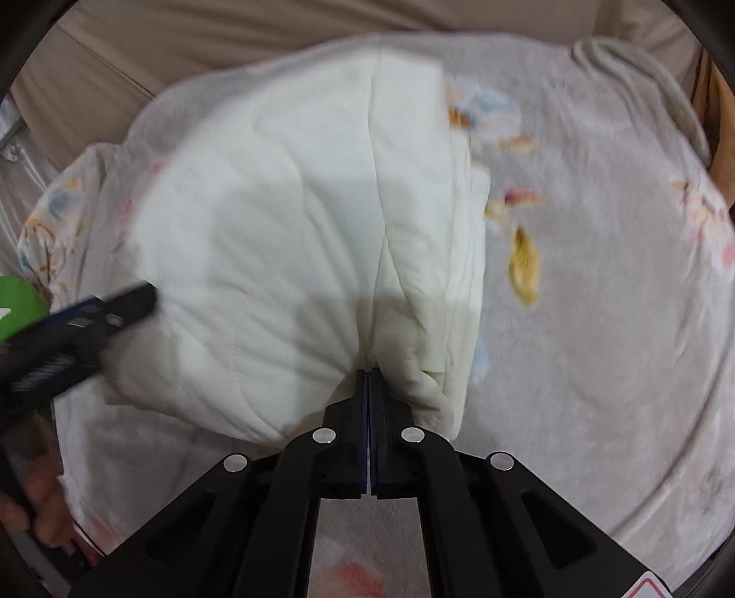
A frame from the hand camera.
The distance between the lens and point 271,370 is 0.12m.
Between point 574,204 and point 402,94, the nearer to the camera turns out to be point 402,94.
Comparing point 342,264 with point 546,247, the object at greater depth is point 546,247.
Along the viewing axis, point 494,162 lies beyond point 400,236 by 0.13m.
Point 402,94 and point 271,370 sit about 0.15m from each other.
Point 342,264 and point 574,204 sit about 0.24m from each other.
